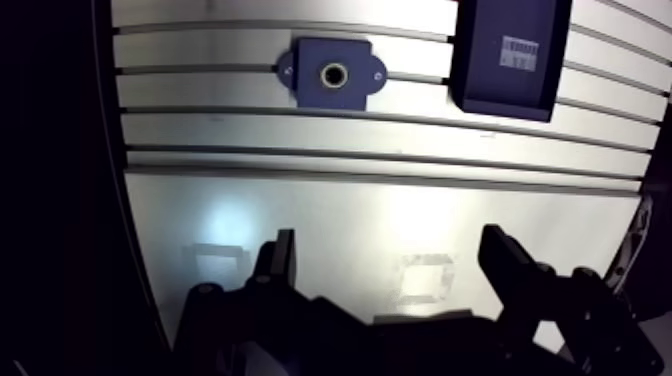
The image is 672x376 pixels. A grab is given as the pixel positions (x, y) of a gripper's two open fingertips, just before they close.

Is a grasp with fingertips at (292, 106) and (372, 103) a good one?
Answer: Yes

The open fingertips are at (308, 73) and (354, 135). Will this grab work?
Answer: No

